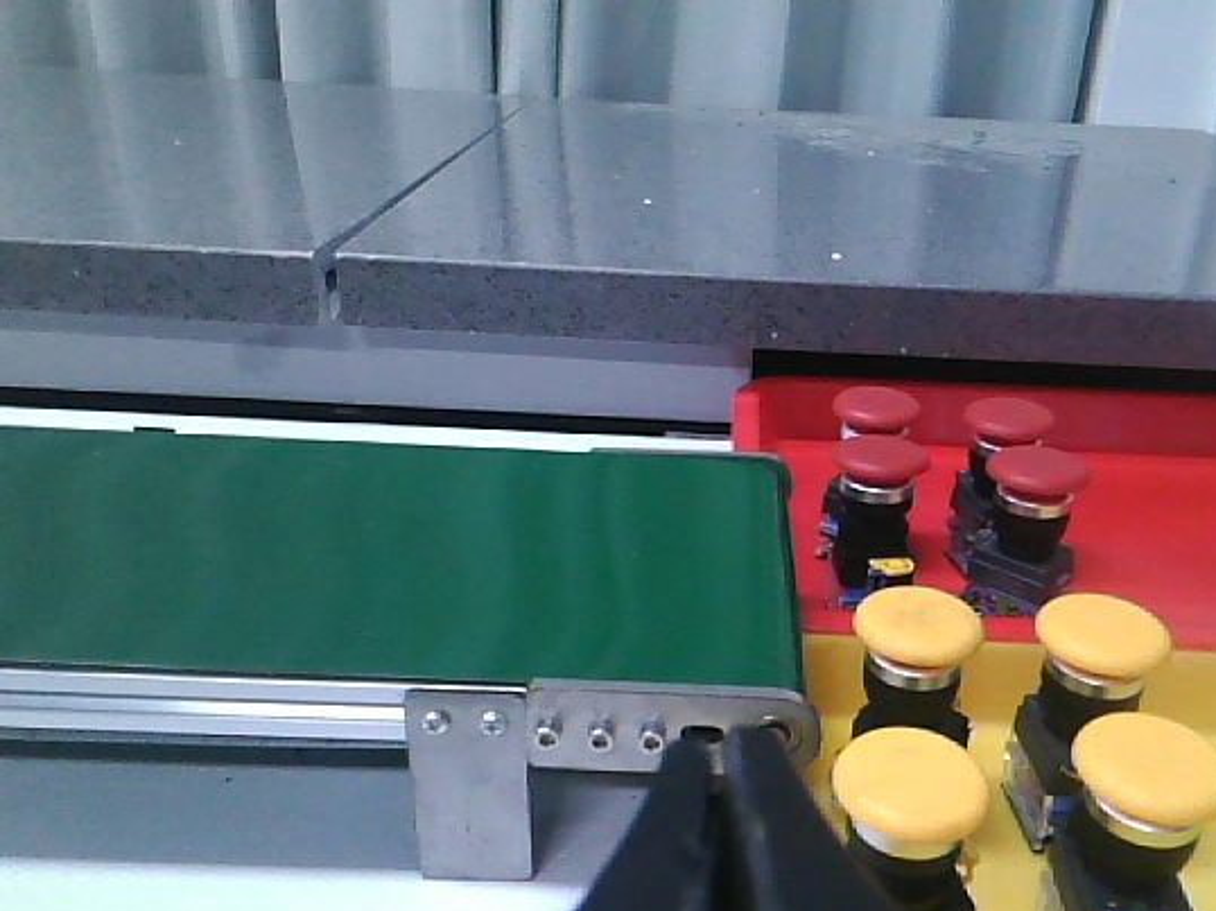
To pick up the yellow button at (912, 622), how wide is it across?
0.037 m
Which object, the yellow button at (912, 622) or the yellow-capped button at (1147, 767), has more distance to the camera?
the yellow button
